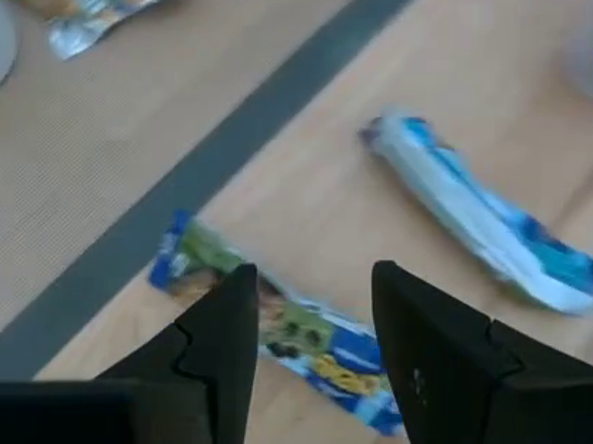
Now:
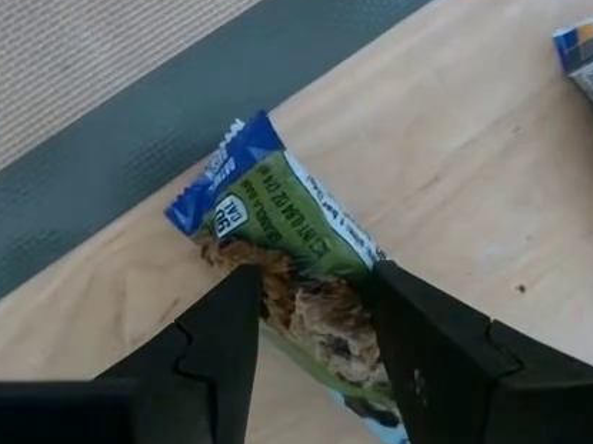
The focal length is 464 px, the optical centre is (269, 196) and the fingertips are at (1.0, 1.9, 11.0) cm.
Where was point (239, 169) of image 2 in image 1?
[178, 238]
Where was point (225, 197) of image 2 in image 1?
[176, 256]
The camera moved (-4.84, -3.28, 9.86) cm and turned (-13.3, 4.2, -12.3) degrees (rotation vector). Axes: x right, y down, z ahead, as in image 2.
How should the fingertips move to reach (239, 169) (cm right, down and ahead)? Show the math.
Match in image 1: (178, 238)
Lens distortion: small
Without the rotation = (178, 238) rotated by (13.3, -4.2, 12.3) degrees = (146, 105)
Disparity in x = 146 − 239 = -93 px
Pixels from centre = 146 − 269 = -123 px
Depth = (focal length × move right − pixels from centre × move ahead) / disparity = (464 × (-4.84) − (-123) × 9.86) / (-93) = (-2245.76 − (-1212.78)) / (-93) = -1032.98 / (-93) = 11.1 cm
Right of the camera = (x − centre x) × depth / focal length = (239 − 269) × 11.1 / 464 = -0.7 cm
Down from the camera = (y − centre y) × depth / focal length = (169 − 196) × 11.1 / 464 = -0.6 cm
From the fingertips = (right, down, depth) − fingertips = (-0.7, -0.6, 11.1) − (1.0, 1.9, 11.0) = (-1.7, -2.5, 0.1) cm
Is that point where the fingertips would close? no
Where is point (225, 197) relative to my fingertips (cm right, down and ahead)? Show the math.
Match in image 1: (176, 256)
Lens distortion: small
Without the rotation = (176, 256) rotated by (13.3, -4.2, 12.3) degrees = (141, 123)
Disparity in x = 141 − 225 = -84 px
Pixels from centre = 141 − 269 = -128 px
Depth = (focal length × move right − pixels from centre × move ahead) / disparity = (464 × (-4.84) − (-128) × 9.86) / (-84) = (-2245.76 − (-1262.08)) / (-84) = -983.68 / (-84) = 11.7 cm
Right of the camera = (x − centre x) × depth / focal length = (225 − 269) × 11.7 / 464 = -1.1 cm
Down from the camera = (y − centre y) × depth / focal length = (197 − 196) × 11.7 / 464 = 0.0 cm
From the fingertips = (right, down, depth) − fingertips = (-1.1, 0.0, 11.7) − (1.0, 1.9, 11.0) = (-2.1, -1.9, 0.7) cm
Is that point where the fingertips would close? maybe
